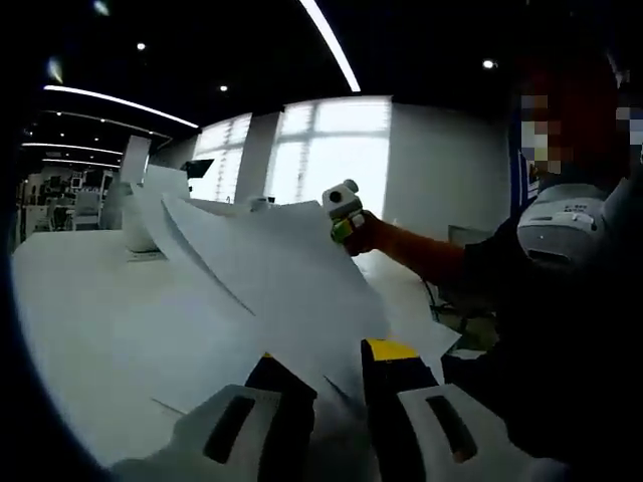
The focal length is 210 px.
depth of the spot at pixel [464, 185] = 209.2 cm
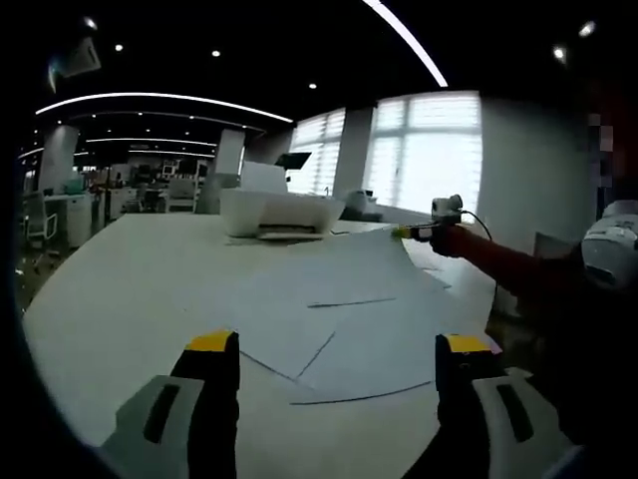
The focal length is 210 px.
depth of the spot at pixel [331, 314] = 27.5 cm
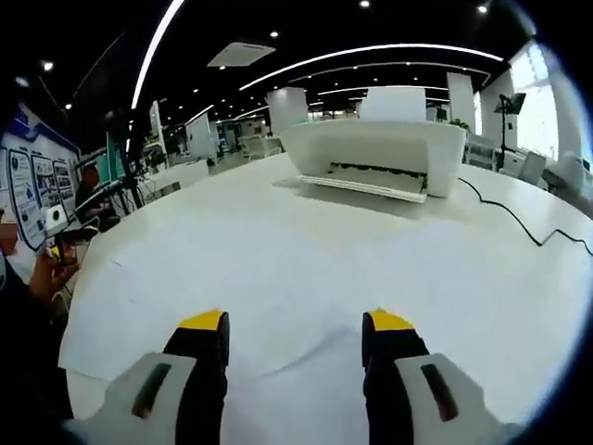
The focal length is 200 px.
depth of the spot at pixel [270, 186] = 49.8 cm
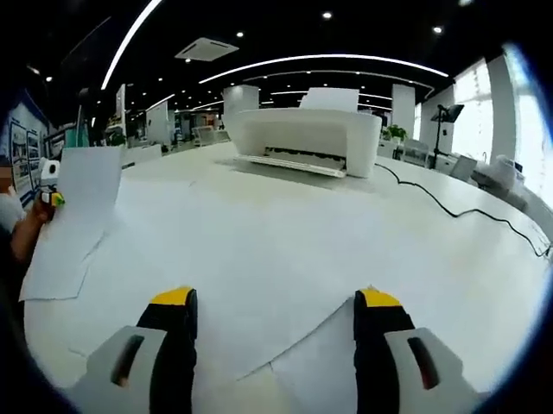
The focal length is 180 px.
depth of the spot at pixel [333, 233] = 19.4 cm
